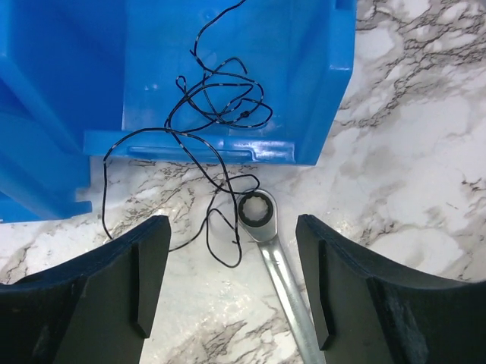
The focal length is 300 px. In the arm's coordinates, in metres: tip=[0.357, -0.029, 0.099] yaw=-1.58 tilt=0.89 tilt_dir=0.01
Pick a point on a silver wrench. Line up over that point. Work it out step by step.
Silver wrench: pixel (262, 229)
Going straight down, the gripper lands at: (239, 211)
Gap right in the image ≈ 0.017 m
Gap up in the image ≈ -0.013 m
Image right, in the arm's axes = (cos(yaw), sin(yaw)) = (cos(-1.58), sin(-1.58)) = (-0.009, -1.000)
Image up, in the arm's axes = (-sin(yaw), cos(yaw)) = (1.000, -0.009)
Move = gap right · image right + gap up · image up = 0.017 · (-0.009, -1.000) + (-0.013) · (1.000, -0.009) = (-0.013, -0.017) m
Target = tip + move = (0.357, -0.029) + (-0.013, -0.017) = (0.344, -0.046) m
Length of the move = √((-0.013)² + (-0.017)²) = 0.021 m
Lined up before the move (within 0.02 m)? 0.021 ≥ 0.02, so no
